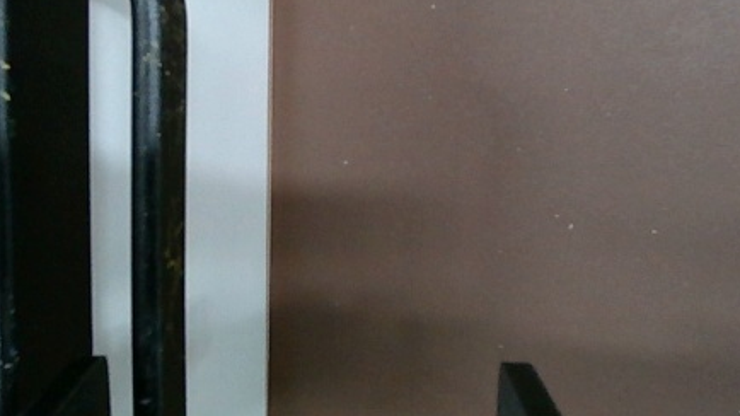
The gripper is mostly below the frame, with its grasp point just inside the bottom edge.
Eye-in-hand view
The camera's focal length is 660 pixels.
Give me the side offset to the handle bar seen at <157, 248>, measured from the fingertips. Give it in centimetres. 2.8 centimetres to the left.
